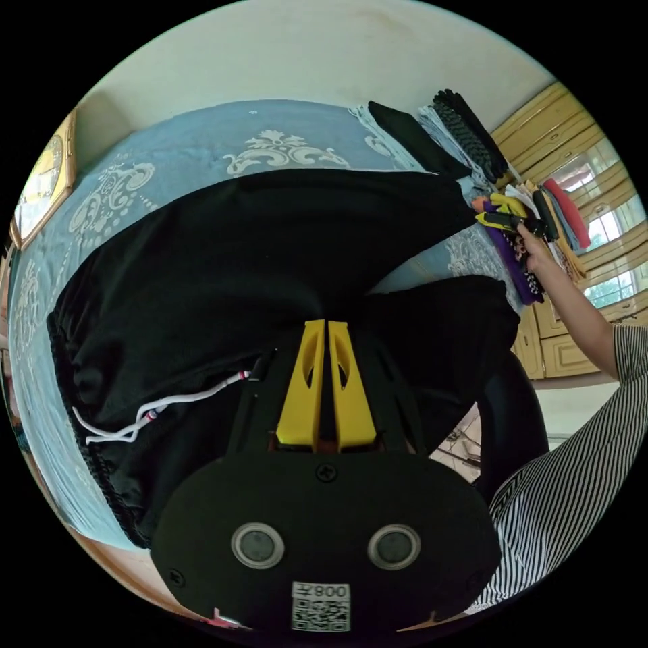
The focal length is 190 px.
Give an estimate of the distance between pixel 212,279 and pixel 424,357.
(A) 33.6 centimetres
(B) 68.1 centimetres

A

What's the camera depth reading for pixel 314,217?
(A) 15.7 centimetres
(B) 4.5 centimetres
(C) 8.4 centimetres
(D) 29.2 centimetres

D

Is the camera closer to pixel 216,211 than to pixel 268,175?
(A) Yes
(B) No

A

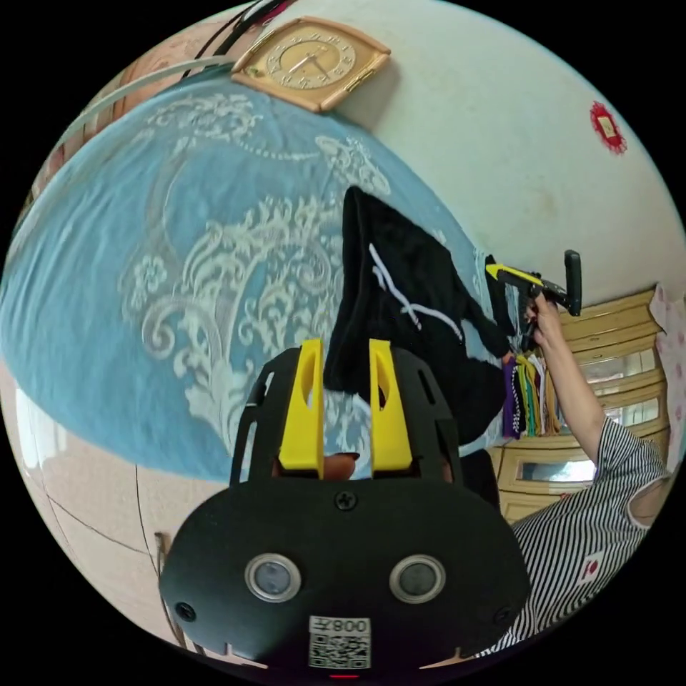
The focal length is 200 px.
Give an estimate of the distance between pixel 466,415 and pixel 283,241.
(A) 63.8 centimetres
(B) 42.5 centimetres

A

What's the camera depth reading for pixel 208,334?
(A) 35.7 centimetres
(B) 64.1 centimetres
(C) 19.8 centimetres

C

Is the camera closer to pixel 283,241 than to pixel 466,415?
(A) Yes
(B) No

A

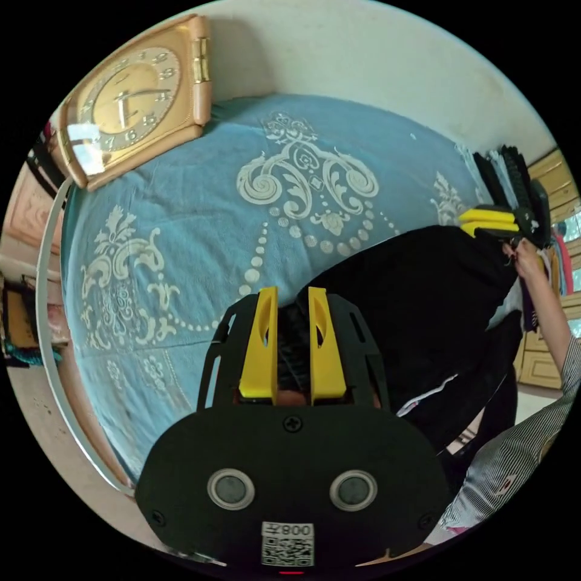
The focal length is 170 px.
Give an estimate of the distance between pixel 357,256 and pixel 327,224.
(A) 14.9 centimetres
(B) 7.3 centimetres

B

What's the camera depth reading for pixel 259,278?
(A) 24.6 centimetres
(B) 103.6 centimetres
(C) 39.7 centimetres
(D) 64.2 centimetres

A

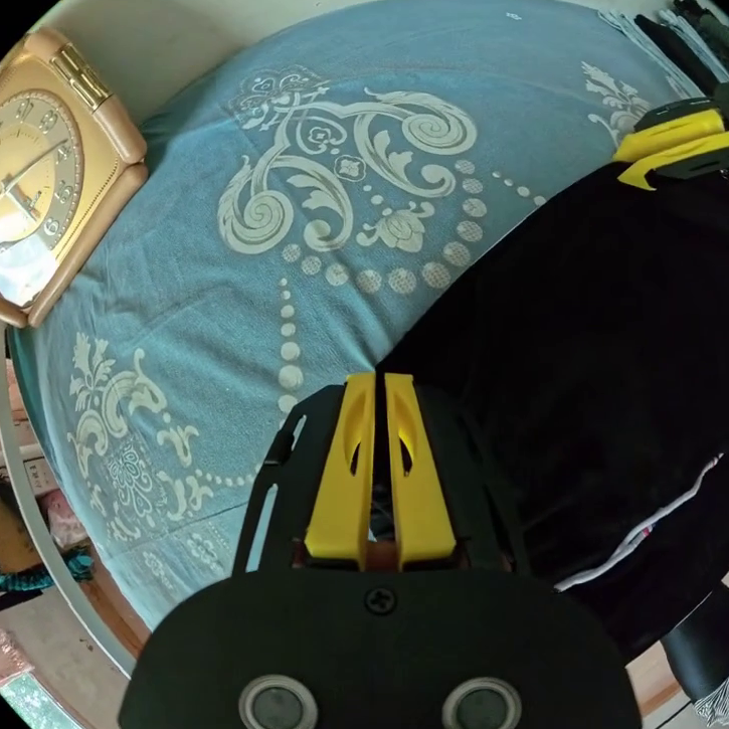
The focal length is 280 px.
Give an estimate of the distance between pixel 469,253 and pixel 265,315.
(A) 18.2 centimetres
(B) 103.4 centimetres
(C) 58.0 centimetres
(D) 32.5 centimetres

A

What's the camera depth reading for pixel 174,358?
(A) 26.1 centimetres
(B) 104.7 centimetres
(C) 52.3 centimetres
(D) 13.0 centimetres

A

